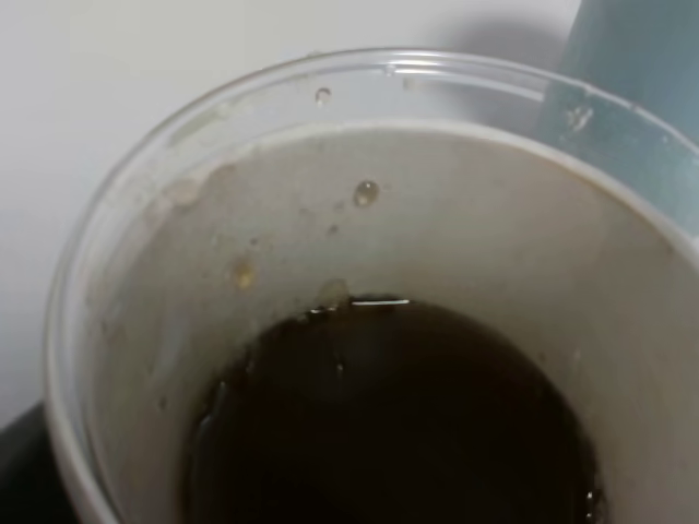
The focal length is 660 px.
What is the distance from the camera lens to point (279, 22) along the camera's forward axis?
0.811ft

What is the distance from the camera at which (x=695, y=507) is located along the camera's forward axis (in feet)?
0.330

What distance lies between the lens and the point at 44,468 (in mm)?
97
